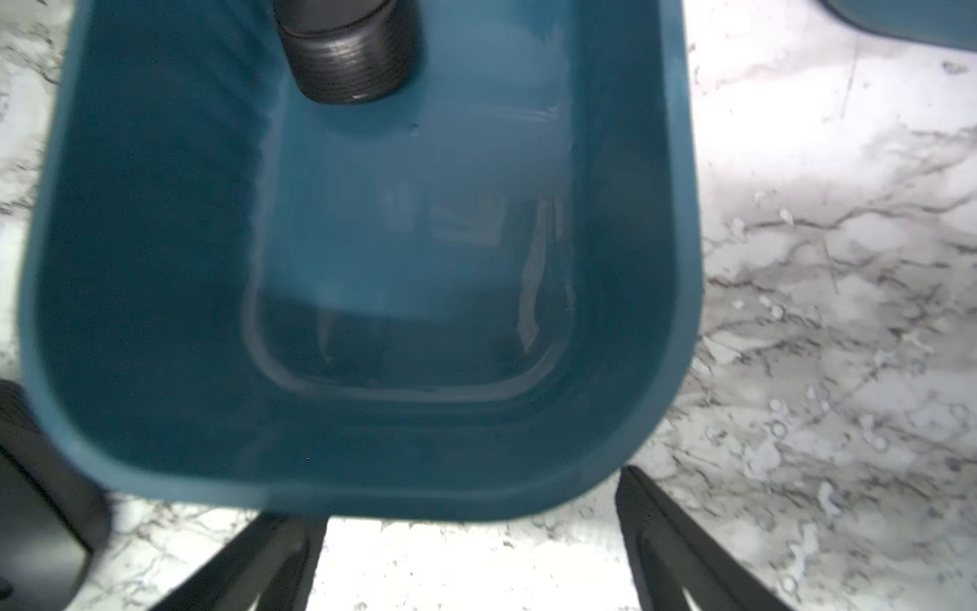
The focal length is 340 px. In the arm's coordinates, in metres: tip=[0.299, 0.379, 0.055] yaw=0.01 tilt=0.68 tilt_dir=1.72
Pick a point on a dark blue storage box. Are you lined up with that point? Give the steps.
Dark blue storage box: pixel (422, 237)
Going straight down, the gripper lands at: (490, 464)
Error right in the picture ~ -0.028 m
Error up in the picture ~ 0.083 m
Picture right, in the arm's axes = (cos(yaw), sin(yaw)) = (cos(0.01), sin(0.01)) = (1.000, 0.010)
Picture up, in the arm's axes = (-sin(yaw), cos(yaw)) = (-0.010, 1.000)
Move = error right * picture right + error up * picture up = -0.028 * (1.000, 0.010) + 0.083 * (-0.010, 1.000) = (-0.029, 0.083) m
Target = tip + move = (0.299, 0.379) + (-0.029, 0.083) = (0.270, 0.462) m
Distance to move = sqrt((-0.029)**2 + 0.083**2) = 0.088 m
Lined up (within 0.02 m)? 0.088 >= 0.02, so no
